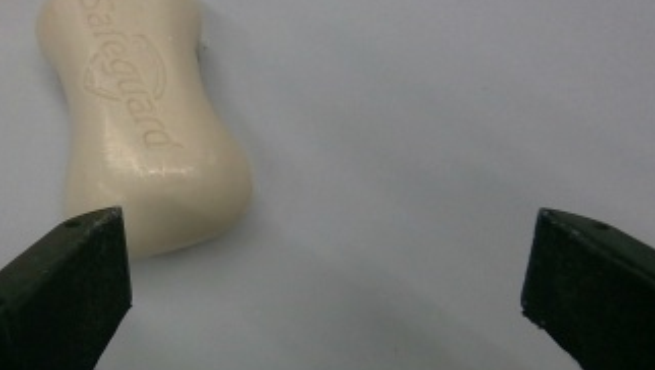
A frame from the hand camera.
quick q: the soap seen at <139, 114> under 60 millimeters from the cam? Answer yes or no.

no

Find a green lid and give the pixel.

I'd need a view that shows the green lid, and this one doesn't.

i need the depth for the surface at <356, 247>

146 millimeters

